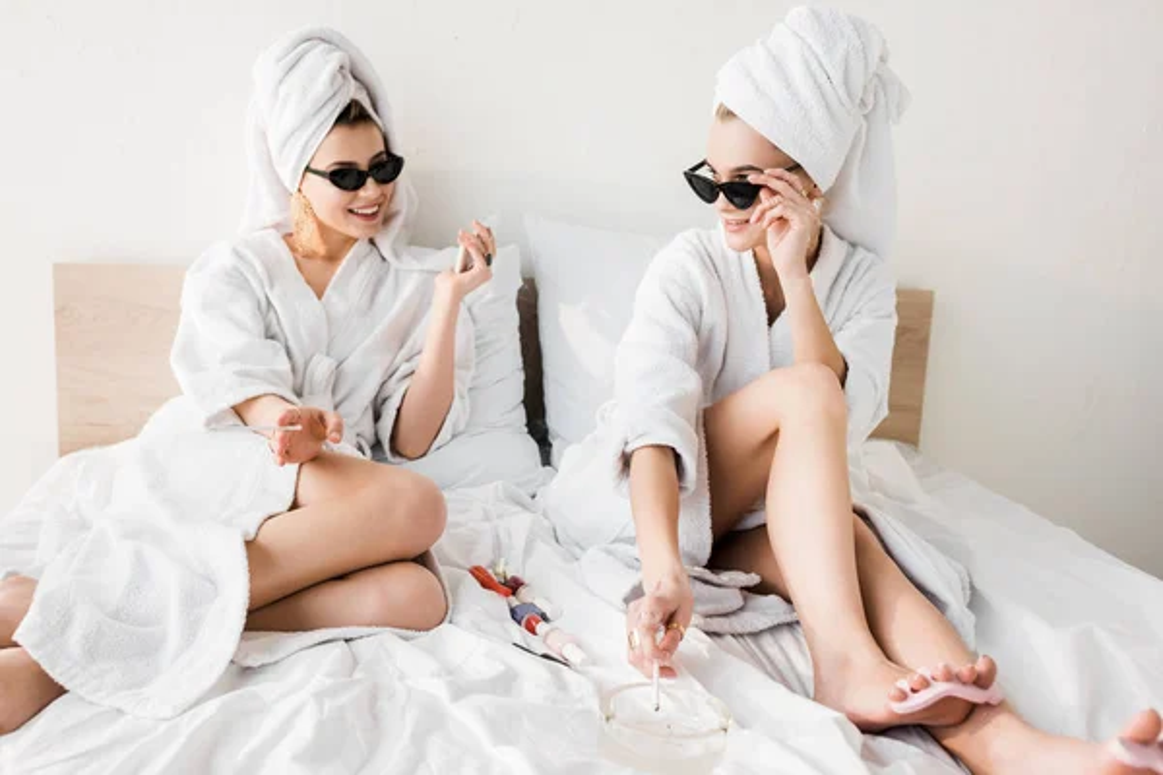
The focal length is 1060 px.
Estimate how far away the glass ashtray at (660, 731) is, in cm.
98.0
